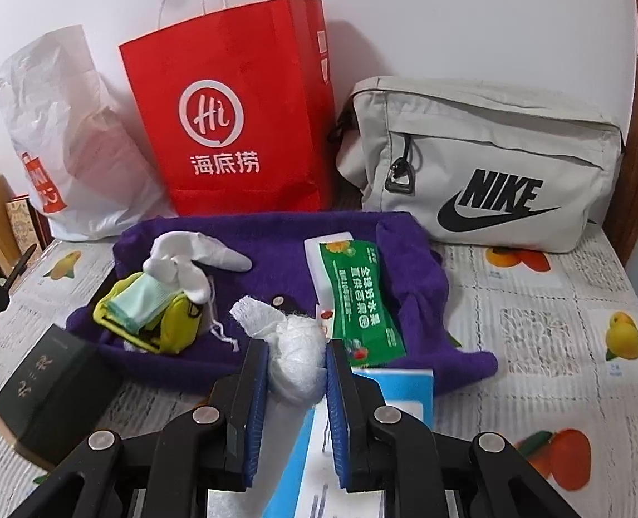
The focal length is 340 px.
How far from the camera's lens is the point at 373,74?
0.407 m

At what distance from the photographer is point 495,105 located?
0.296 m

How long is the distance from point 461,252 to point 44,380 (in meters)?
0.439

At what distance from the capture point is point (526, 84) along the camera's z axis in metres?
0.362

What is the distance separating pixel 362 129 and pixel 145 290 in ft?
0.912

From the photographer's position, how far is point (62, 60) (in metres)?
0.281

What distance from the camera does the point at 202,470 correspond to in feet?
0.196

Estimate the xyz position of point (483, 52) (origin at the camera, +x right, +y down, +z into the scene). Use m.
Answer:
(0.221, -0.270, 0.354)

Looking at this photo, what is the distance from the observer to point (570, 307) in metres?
0.288

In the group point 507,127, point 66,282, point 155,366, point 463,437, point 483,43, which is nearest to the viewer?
point 463,437

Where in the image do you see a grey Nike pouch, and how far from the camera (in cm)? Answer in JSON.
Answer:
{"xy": [484, 161], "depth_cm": 31.1}

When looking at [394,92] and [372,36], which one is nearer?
[394,92]

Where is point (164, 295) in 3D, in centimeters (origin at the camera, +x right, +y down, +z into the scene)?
(-13.8, 3.3, 28.5)

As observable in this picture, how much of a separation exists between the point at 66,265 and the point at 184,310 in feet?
0.980

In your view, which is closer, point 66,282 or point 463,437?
point 463,437

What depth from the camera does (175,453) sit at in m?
0.059

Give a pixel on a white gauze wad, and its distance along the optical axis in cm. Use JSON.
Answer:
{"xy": [297, 354], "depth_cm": 11.3}

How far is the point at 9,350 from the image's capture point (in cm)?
30.0

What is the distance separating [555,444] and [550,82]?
0.441m

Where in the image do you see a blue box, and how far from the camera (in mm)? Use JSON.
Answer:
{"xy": [345, 512], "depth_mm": 140}
